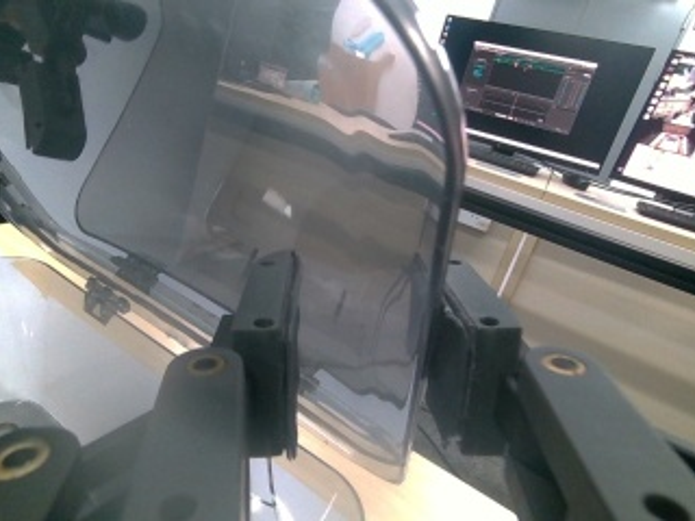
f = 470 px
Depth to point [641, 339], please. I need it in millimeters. 1207 mm.
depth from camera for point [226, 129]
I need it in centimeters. 11.1 cm.
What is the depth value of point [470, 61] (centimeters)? 153.4 cm.
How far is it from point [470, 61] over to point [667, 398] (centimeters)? 110.4 cm.
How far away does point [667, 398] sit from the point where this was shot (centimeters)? 121.4 cm.
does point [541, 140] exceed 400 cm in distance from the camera Nope.
